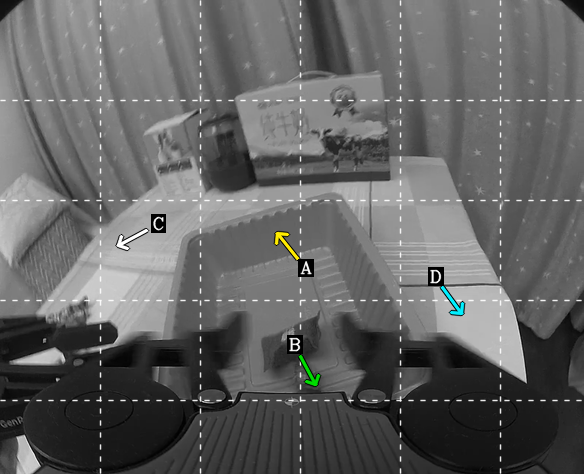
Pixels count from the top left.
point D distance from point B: 17.0 cm
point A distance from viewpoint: 35.8 cm
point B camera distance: 22.4 cm
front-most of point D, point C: point D
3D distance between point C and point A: 39.5 cm
